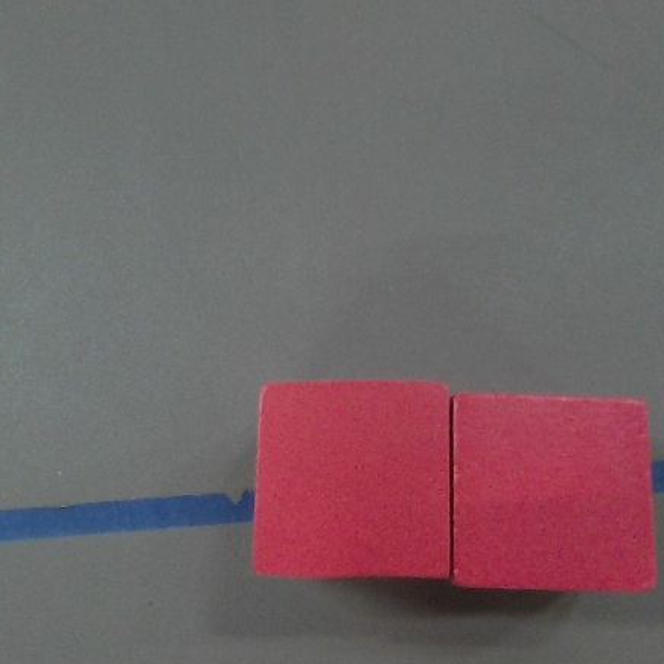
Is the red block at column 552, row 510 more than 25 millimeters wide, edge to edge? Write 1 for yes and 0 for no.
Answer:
1
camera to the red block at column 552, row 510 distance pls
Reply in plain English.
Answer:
The z-distance from the camera to the red block at column 552, row 510 is 7.0 inches.
